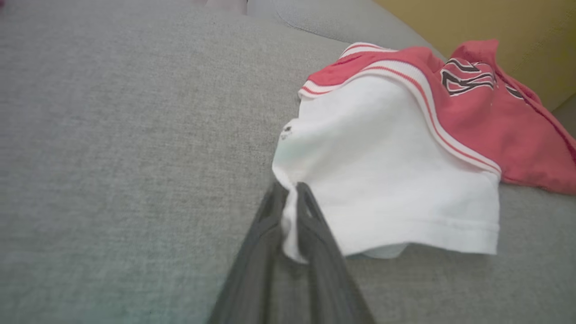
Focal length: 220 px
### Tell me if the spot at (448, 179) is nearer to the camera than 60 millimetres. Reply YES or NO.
NO

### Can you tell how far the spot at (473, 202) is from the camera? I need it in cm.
11.1 centimetres

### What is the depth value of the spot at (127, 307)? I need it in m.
0.064 metres

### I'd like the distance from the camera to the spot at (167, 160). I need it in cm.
9.5 centimetres

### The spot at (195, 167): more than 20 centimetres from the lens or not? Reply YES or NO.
NO

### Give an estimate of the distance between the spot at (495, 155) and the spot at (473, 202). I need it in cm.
7.3 centimetres

